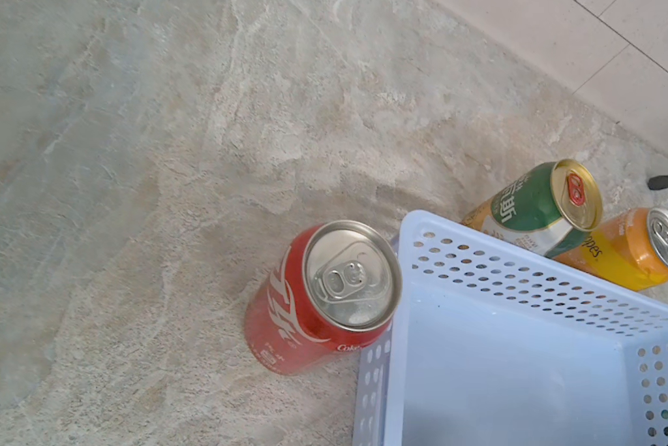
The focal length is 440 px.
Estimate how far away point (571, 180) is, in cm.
32.1
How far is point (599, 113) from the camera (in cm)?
58.2
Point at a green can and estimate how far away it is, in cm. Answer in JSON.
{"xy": [544, 213], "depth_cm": 31.2}
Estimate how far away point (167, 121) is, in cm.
30.4
